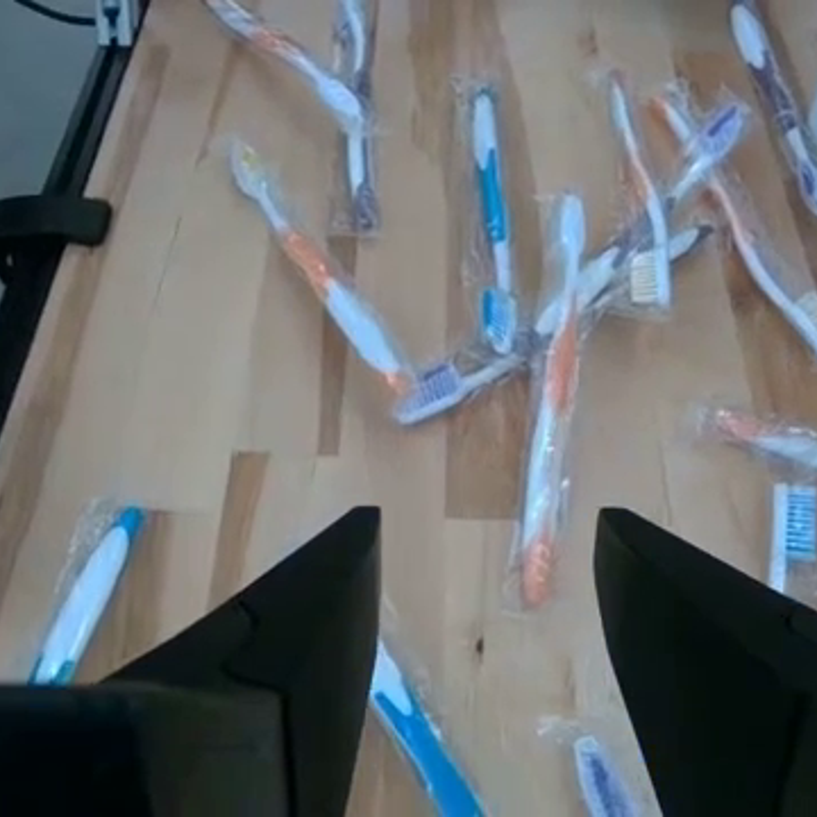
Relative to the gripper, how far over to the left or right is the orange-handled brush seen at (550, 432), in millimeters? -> 41 millimeters right, more or less.
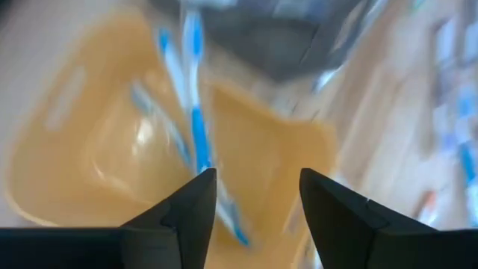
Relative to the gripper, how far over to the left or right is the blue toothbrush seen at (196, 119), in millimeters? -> 46 millimeters left, more or less.
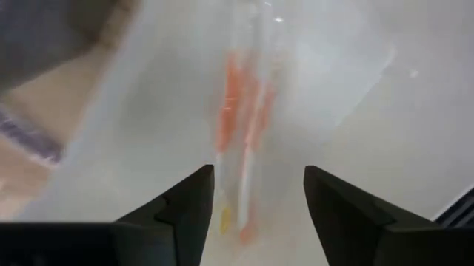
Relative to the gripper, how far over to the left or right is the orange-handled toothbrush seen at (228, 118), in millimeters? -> 16 millimeters left, more or less.
